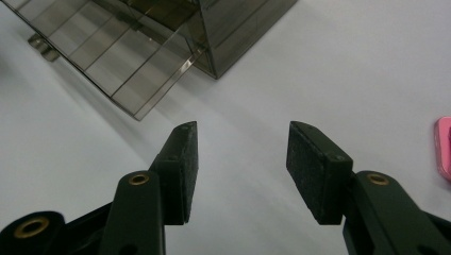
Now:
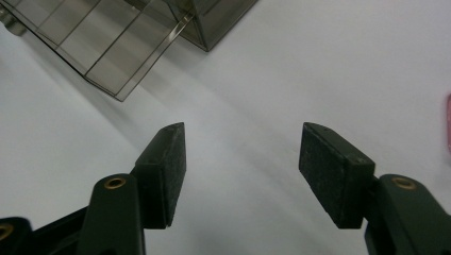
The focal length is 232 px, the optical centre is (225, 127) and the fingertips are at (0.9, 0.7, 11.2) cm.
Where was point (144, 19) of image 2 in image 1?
[163, 52]
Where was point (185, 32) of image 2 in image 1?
[198, 62]
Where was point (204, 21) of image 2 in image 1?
[215, 53]
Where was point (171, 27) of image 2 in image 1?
[186, 57]
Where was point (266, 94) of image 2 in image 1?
[269, 117]
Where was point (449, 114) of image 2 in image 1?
[437, 140]
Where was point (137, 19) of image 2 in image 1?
[158, 52]
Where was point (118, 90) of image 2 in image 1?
[136, 111]
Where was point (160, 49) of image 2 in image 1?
[175, 77]
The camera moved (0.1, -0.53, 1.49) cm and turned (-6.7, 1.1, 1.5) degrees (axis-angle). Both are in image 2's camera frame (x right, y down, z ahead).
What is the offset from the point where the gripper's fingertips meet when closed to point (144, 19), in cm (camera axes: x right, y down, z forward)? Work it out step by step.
Same point in image 1: (163, 52)
Lens distortion: small
Corrected for the turn = (163, 52) rotated by (6.7, -1.1, -1.5) degrees = (153, 22)
Shift in x = 153 - 144 = 9 px, too small to triangulate
Estimated depth ≈ 13.1 cm
Right of the camera = (x - centre x) * depth / focal length = (144 - 225) * 13.1 / 232 = -4.6 cm
Down from the camera = (y - centre y) * depth / focal length = (19 - 127) * 13.1 / 232 = -6.1 cm
From the fingertips = (right, down, depth) - fingertips = (-4.6, -6.1, 13.1) - (0.9, 0.7, 11.2) = (-5.5, -6.8, 1.9) cm
Is that point where the fingertips would close? no
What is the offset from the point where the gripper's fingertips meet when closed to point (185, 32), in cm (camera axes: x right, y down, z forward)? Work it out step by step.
Same point in image 1: (198, 62)
Lens distortion: small
Corrected for the turn = (198, 62) rotated by (6.7, -1.1, -1.5) degrees = (190, 32)
Shift in x = 190 - 185 = 5 px, too small to triangulate
Estimated depth ≈ 18.3 cm
Right of the camera = (x - centre x) * depth / focal length = (185 - 225) * 18.3 / 232 = -3.2 cm
Down from the camera = (y - centre y) * depth / focal length = (32 - 127) * 18.3 / 232 = -7.5 cm
From the fingertips = (right, down, depth) - fingertips = (-3.2, -7.5, 18.3) - (0.9, 0.7, 11.2) = (-4.1, -8.2, 7.1) cm
Is that point where the fingertips would close? no
